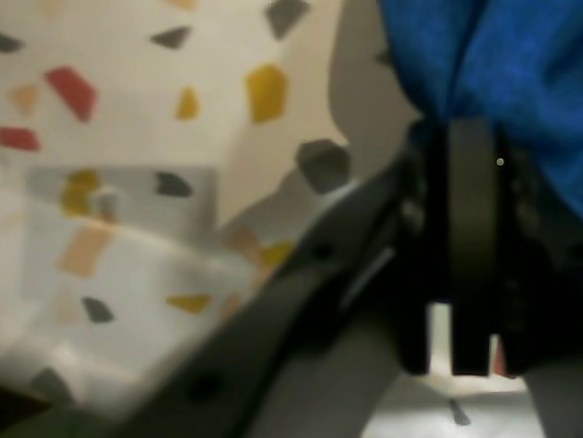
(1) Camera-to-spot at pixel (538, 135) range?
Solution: The depth is 13.2 centimeters.
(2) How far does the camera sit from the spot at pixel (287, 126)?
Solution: Somewhere near 16.2 centimeters.
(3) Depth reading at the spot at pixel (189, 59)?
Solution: About 16.4 centimeters.
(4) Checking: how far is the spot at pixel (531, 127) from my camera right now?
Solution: Somewhere near 13.1 centimeters.
